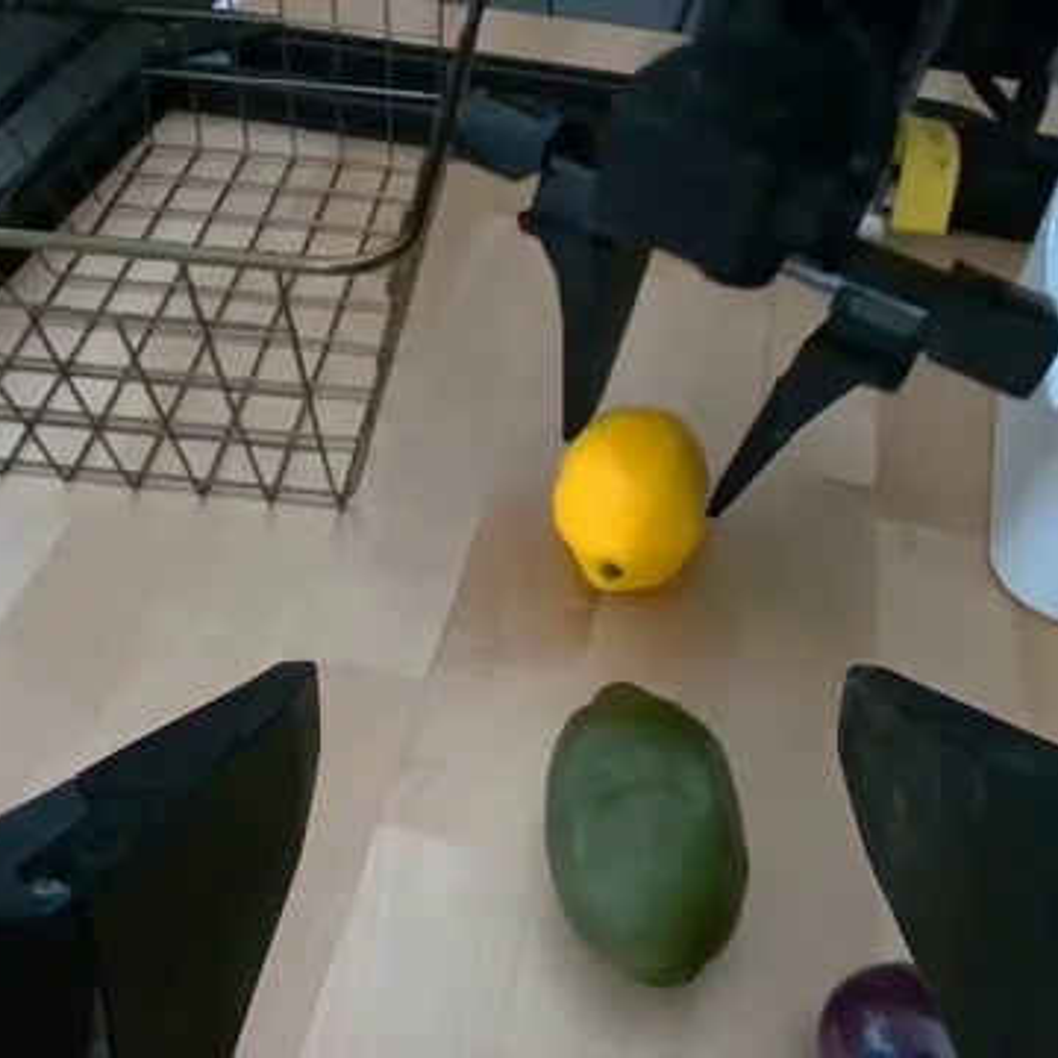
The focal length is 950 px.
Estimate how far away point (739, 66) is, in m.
0.219
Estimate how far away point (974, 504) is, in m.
0.355
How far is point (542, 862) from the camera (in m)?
0.267
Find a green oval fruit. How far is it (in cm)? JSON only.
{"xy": [648, 847], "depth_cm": 22.7}
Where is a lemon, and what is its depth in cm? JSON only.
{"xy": [633, 474], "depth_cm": 29.8}
